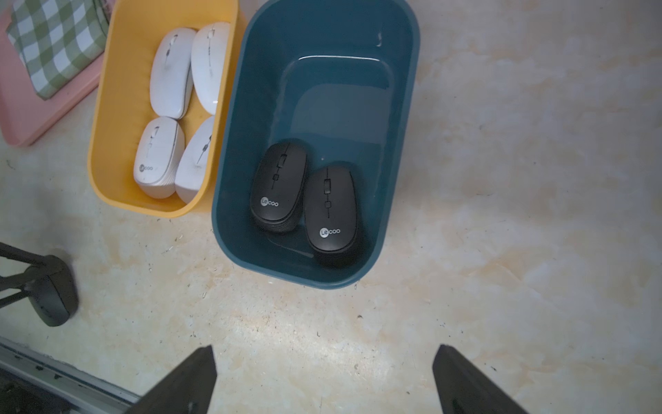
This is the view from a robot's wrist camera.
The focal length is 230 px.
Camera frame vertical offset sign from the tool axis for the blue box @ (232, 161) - up
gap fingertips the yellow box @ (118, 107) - 34.0 centimeters
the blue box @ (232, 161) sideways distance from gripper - 9.4 centimeters left
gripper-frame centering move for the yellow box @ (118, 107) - 24.2 centimeters left; 7.5 centimeters up
